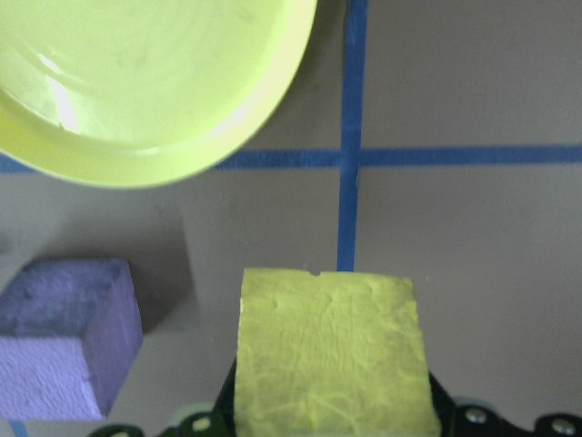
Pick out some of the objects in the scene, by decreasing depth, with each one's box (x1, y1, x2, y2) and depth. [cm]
- yellow plate: [0, 0, 316, 188]; 19.7 cm
- purple foam block: [0, 259, 143, 421]; 19.1 cm

